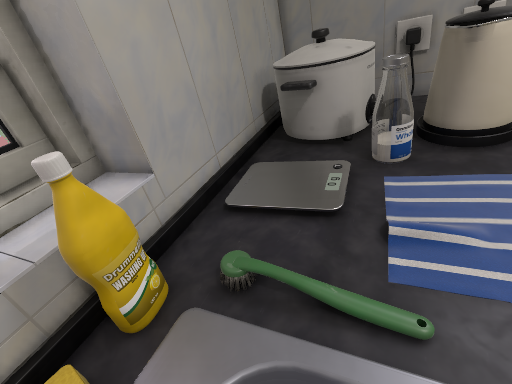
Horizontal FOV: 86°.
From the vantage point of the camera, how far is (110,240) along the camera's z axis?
0.950 ft

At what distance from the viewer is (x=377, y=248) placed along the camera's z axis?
0.371m

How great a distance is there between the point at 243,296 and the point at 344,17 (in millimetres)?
842

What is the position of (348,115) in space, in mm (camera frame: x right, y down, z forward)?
(216, -179, 640)

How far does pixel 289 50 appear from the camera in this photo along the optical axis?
92.0cm

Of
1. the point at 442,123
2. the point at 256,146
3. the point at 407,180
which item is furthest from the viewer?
the point at 256,146

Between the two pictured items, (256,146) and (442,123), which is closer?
(442,123)

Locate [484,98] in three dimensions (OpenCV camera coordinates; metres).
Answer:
(0.413, -0.169, 0.494)

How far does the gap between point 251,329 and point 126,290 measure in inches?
5.88

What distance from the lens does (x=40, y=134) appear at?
45.2 centimetres

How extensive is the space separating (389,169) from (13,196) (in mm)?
629

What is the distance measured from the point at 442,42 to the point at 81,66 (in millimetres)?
625

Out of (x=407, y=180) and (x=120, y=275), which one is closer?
(x=120, y=275)

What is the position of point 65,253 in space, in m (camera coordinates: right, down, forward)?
(-0.188, 0.061, 0.269)

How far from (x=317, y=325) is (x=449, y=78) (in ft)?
1.690

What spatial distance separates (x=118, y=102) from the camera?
39.4 centimetres

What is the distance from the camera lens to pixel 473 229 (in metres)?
0.355

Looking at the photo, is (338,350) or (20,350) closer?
(338,350)

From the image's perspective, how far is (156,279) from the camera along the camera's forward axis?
1.163 ft

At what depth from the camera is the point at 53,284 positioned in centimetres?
32.5

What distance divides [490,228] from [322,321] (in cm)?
25.8

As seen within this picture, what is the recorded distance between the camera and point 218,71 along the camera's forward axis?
0.597 metres

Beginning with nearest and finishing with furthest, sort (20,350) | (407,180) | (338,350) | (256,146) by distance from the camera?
(338,350) → (20,350) → (407,180) → (256,146)
